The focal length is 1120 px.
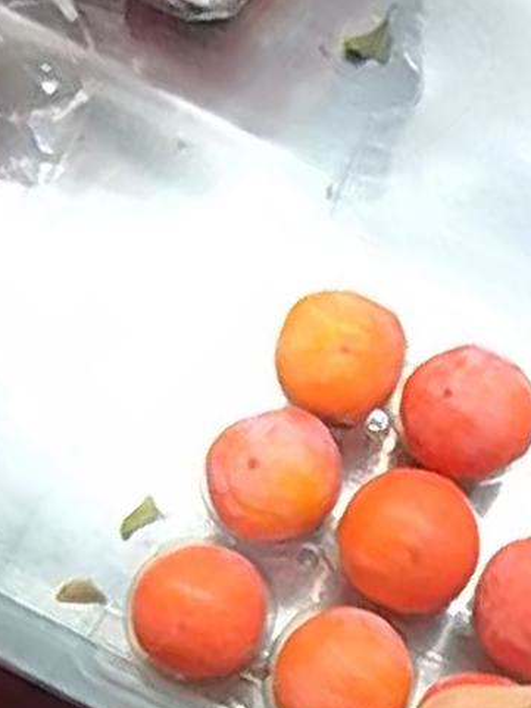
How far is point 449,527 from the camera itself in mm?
321

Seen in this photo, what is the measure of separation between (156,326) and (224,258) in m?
0.037

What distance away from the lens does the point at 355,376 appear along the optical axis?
0.344 m

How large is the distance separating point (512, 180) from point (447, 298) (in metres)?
0.045

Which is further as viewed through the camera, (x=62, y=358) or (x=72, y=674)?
(x=62, y=358)

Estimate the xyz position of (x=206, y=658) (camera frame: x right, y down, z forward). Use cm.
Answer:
(-1.7, 8.8, 31.9)

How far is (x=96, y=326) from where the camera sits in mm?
445

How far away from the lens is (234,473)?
331 millimetres

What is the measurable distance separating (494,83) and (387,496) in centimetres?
14.4

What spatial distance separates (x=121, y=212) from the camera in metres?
0.440

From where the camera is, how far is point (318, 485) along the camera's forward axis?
336mm

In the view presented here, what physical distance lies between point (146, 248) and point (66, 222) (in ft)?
0.101

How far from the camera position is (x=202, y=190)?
44.5cm

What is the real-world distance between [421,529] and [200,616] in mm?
68

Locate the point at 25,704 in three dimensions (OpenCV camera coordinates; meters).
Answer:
(-0.100, 0.146, 0.464)

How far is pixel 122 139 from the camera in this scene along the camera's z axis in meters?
0.435

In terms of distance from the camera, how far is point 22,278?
437 millimetres

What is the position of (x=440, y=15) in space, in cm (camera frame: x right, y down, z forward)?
(5.6, -10.8, 36.6)

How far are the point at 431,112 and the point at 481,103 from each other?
0.017 meters

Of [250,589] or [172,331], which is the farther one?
[172,331]
